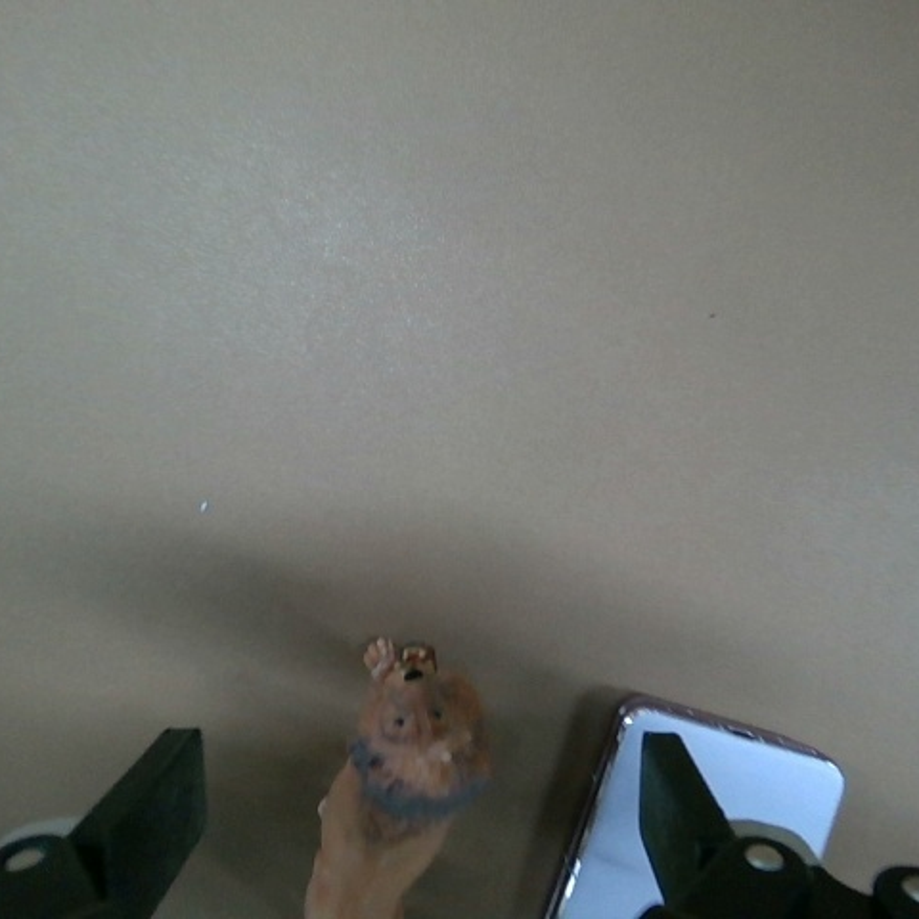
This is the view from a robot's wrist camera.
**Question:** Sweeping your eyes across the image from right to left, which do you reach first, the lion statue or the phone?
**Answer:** the phone

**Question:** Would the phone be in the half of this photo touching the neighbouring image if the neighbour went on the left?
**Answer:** no

